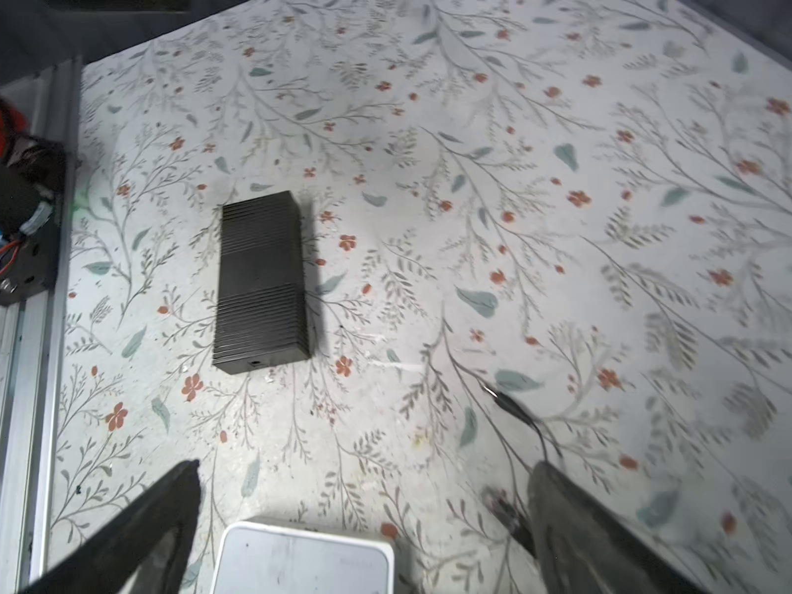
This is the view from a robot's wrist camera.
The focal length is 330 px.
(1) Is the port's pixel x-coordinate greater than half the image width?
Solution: no
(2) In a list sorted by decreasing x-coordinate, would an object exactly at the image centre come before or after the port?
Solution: before
